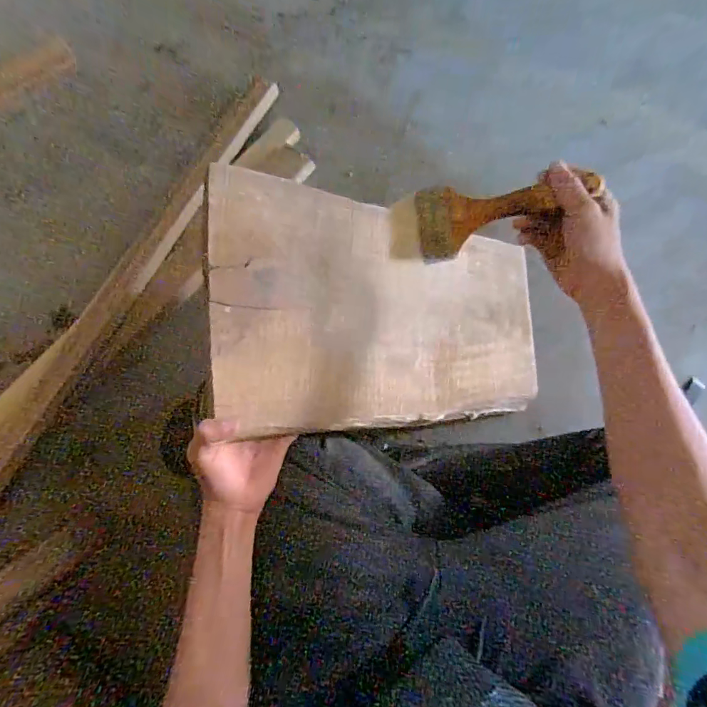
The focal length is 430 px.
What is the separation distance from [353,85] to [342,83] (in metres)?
0.019

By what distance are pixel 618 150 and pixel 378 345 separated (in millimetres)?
500

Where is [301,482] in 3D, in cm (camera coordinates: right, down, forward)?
(-5.0, 12.3, 41.4)

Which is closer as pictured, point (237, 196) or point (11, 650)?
point (237, 196)

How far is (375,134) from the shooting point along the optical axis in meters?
0.656

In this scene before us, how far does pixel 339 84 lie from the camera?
0.677 m

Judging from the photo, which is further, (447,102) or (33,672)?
(447,102)

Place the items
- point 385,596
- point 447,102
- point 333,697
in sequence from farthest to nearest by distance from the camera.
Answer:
point 447,102
point 385,596
point 333,697

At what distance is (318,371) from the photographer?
1.326 ft

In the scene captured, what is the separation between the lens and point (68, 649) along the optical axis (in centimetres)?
47.8

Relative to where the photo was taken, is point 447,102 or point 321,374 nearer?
point 321,374

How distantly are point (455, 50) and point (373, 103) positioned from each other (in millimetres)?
161

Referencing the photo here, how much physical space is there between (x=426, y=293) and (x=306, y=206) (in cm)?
16.1

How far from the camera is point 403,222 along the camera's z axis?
417 millimetres

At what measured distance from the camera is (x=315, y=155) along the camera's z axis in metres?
0.650

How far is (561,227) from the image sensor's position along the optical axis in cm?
36.2

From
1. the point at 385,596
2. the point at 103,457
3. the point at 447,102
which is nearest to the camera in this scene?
the point at 385,596

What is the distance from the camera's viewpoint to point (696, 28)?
0.698 meters

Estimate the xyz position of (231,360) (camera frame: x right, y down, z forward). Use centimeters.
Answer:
(-10.3, 0.6, 36.3)

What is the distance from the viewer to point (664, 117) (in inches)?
26.12

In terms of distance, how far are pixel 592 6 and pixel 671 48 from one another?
0.471 feet

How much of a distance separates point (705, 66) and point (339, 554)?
0.910m

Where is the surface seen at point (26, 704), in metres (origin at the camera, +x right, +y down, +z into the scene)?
(-0.330, 0.355, 0.438)
